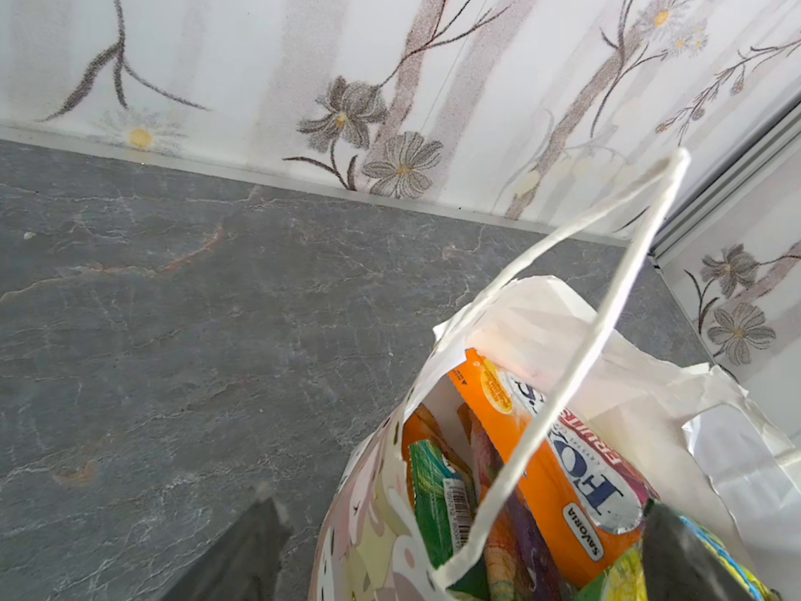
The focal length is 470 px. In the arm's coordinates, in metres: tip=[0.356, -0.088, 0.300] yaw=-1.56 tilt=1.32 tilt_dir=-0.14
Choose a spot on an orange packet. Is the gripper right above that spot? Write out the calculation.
Orange packet: pixel (585, 492)
Where the gripper would land: below the image
Gap right in the image ≈ 0.119 m
Gap up in the image ≈ 0.058 m
Image right, in the arm's axes = (cos(yaw), sin(yaw)) = (cos(-1.56), sin(-1.56)) = (0.011, -1.000)
Image up, in the arm's axes = (-sin(yaw), cos(yaw)) = (1.000, 0.011)
Move = gap right · image right + gap up · image up = 0.119 · (0.011, -1.000) + 0.058 · (1.000, 0.011) = (0.059, -0.118) m
Target = tip + move = (0.356, -0.088) + (0.059, -0.118) = (0.415, -0.206) m
Distance to move = √(0.059² + (-0.118)²) = 0.132 m
Lined up (within 0.02 m)? 0.132 ≥ 0.02, so no
